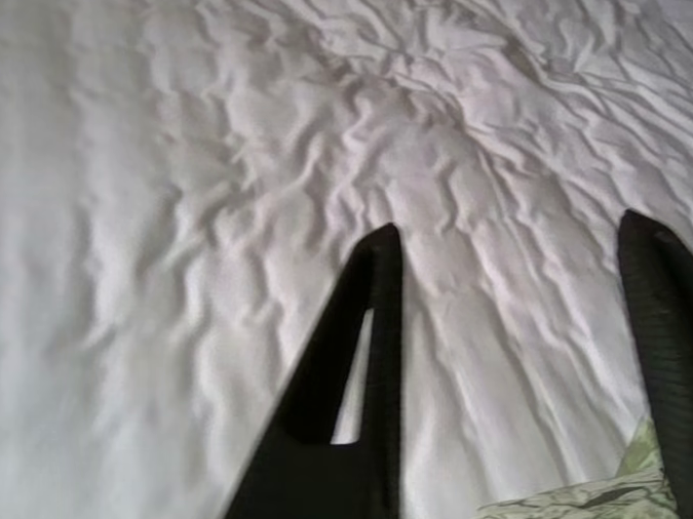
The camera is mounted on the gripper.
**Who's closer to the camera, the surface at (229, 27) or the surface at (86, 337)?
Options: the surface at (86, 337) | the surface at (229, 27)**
the surface at (86, 337)

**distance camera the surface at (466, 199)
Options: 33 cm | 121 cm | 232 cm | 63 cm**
63 cm

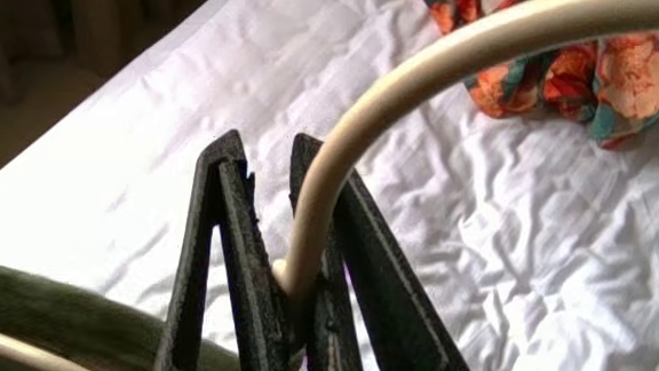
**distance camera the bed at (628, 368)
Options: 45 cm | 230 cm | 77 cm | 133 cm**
77 cm

